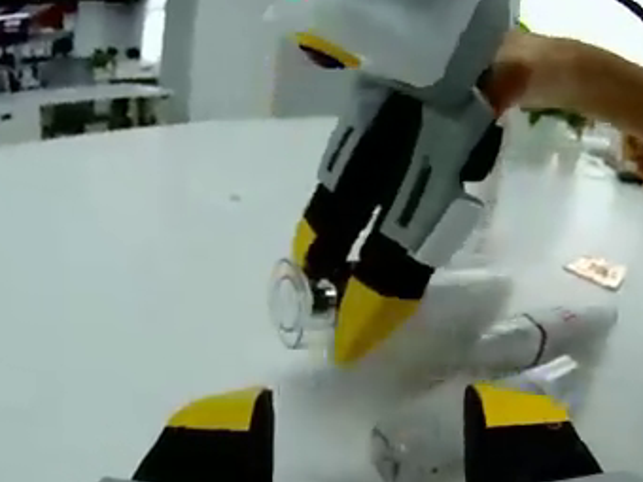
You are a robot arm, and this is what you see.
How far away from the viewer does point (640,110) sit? 0.16 meters
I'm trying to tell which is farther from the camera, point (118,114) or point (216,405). point (118,114)
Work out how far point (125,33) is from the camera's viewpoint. 4.55 meters
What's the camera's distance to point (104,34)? 4.36 meters
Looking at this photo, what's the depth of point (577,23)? 1.78 meters
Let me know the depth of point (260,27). 2.60 meters
